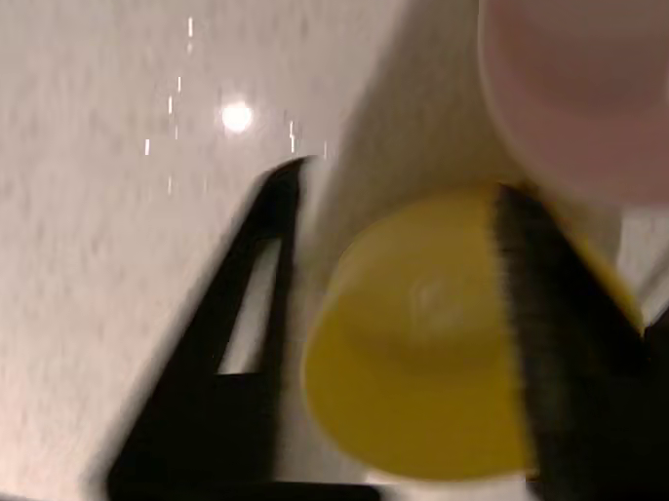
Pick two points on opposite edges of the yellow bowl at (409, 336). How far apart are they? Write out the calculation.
Physical size ≈ 10.6 cm
Edge pixels: (394, 214), (427, 481)
Size in the image = sqrt((427 - 394)^2 + (481 - 214)^2) = 269 px
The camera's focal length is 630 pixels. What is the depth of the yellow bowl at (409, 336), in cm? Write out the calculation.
Depth = focal length * physical size / size in the image = 630 * 10.6 / 269 = 24.8 cm
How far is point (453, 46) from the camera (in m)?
0.231
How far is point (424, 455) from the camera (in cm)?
25.4
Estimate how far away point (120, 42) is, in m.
0.221
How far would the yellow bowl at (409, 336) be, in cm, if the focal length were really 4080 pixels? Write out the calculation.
Depth = focal length * physical size / size in the image = 4080 * 10.6 / 269 = 160.8 cm
